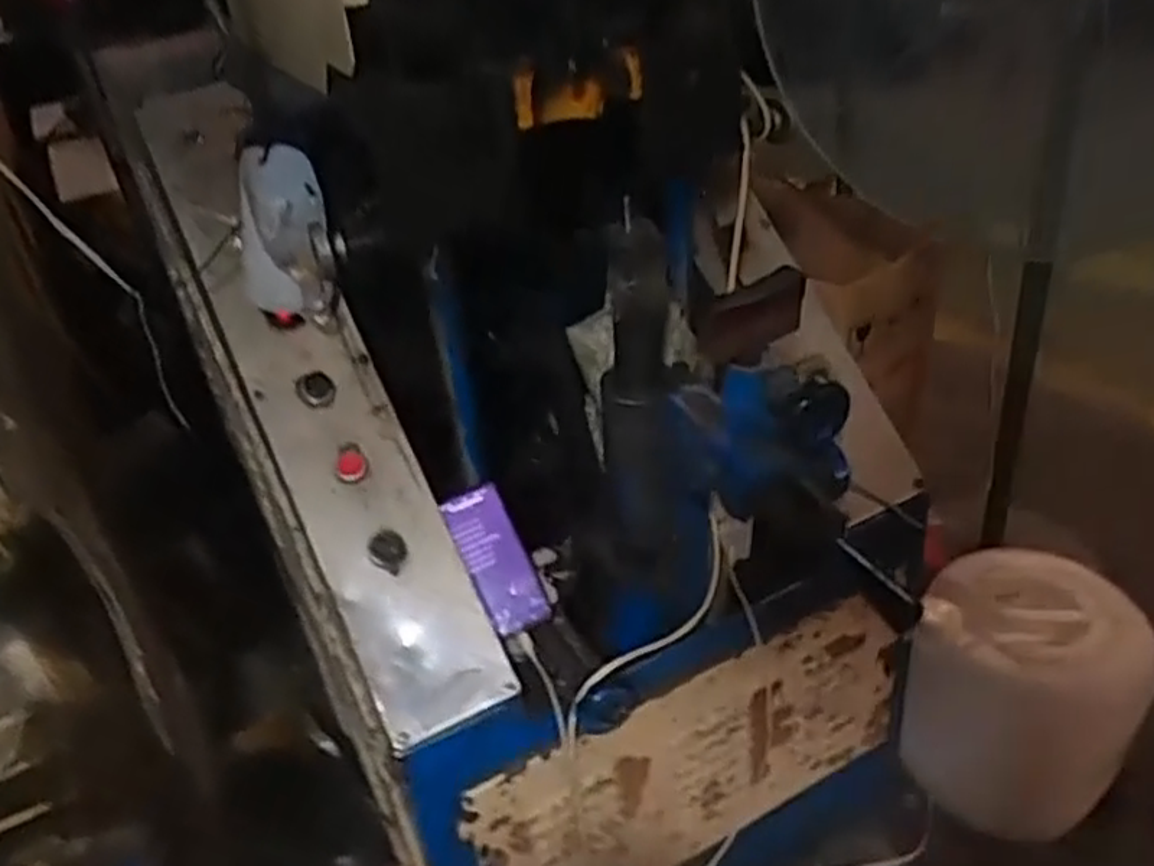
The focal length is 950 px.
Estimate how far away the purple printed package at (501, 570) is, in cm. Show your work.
Edges: (465, 493), (528, 627)
Actual size ≈ 15.6 cm
Size in pixels = sqrt((528 - 465)^2 + (627 - 493)^2) = 148 px
Depth = focal length * actual size / size in pixels = 950 * 15.6 / 148 = 100.1 cm
